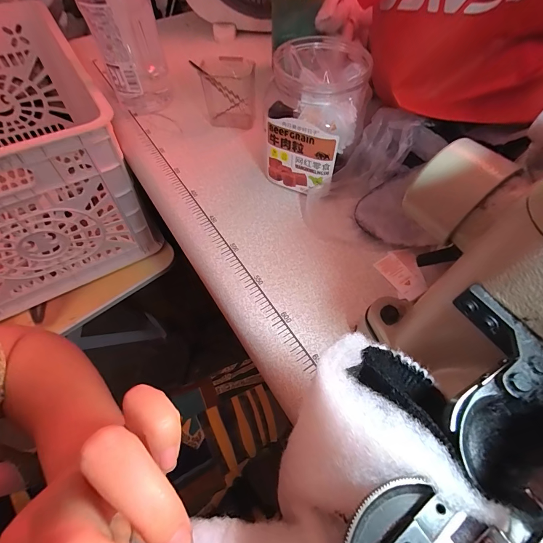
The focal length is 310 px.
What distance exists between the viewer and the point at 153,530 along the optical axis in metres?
0.10

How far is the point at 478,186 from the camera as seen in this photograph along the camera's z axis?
0.563 feet

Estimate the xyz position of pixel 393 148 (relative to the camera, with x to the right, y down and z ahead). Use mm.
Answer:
(136, -138, 342)

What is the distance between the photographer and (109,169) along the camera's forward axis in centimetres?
43.3

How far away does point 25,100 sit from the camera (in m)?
0.68

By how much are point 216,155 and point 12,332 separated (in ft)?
1.03

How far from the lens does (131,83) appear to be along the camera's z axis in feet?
1.41

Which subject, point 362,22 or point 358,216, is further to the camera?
point 362,22

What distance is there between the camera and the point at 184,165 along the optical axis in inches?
16.36

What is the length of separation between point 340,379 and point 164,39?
718 millimetres

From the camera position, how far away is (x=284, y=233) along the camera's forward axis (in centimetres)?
35.3

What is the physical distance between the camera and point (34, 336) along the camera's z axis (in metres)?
0.29

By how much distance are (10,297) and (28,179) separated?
244 mm

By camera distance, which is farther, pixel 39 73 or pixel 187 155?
pixel 39 73

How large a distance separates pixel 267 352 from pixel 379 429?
0.18m

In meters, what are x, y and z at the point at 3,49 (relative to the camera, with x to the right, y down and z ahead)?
(-0.526, -0.435, 0.598)

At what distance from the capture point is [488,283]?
0.435ft

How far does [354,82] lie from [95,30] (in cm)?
33.6

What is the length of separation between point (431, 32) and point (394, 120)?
0.09m

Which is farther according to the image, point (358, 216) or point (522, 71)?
point (358, 216)

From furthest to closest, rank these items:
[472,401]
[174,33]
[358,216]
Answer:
[174,33]
[358,216]
[472,401]

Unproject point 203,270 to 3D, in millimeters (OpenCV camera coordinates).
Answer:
(-75, -1, 340)

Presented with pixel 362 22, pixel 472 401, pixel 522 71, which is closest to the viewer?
pixel 472 401
